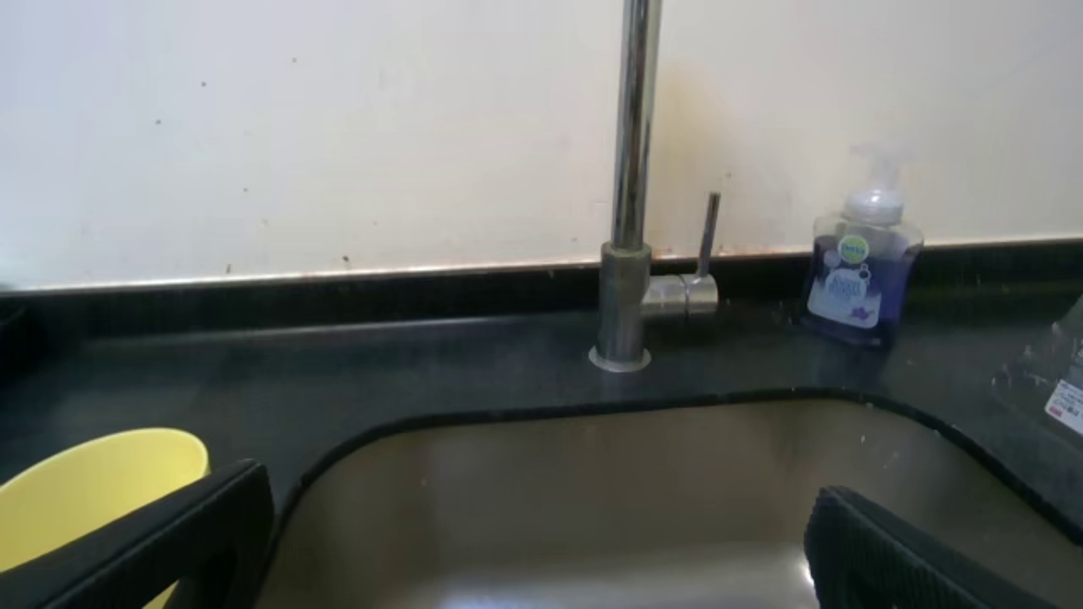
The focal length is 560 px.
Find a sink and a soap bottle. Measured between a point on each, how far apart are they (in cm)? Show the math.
Sink: at (593, 493), depth ≈ 39.2 cm
Soap bottle: at (863, 254), depth ≈ 41.4 cm
Offset in the image plane ≈ 26.8 cm
Depth offset = 41.4 − 39.2 = 2.2 cm
Distance = √(offset in the image plane² + depth offset²) = √(26.8² + 2.2²) = 26.9 cm
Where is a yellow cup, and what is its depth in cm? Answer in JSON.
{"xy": [93, 493], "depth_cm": 23.4}
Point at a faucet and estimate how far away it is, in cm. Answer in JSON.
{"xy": [635, 170], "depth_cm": 35.6}
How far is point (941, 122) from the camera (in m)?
0.460
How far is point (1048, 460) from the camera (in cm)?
31.7
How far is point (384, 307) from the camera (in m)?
0.464
